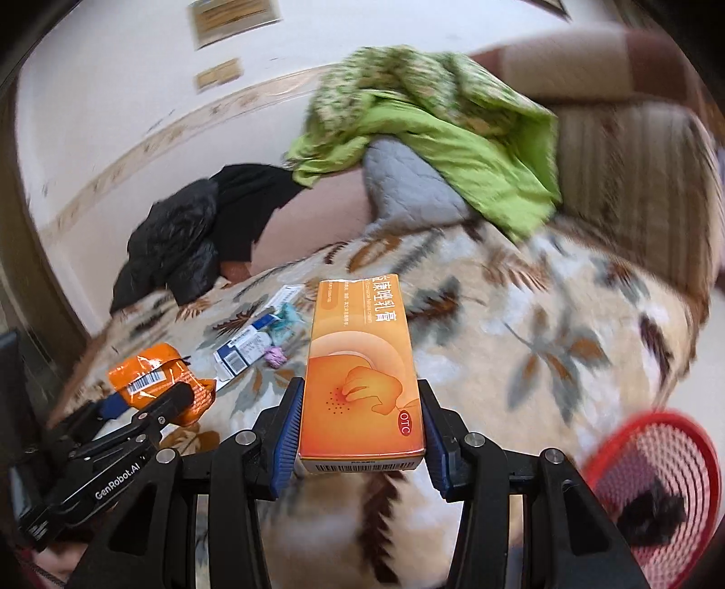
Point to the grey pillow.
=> <407, 181>
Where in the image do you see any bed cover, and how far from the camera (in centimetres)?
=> <543, 345>, 27.0 cm
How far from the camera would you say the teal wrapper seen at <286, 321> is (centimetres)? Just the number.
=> 40.6
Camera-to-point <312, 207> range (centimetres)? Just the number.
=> 72.1
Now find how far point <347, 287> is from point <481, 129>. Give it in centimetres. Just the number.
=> 71.1
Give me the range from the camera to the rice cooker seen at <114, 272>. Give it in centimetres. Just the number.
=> Can't see any rice cooker
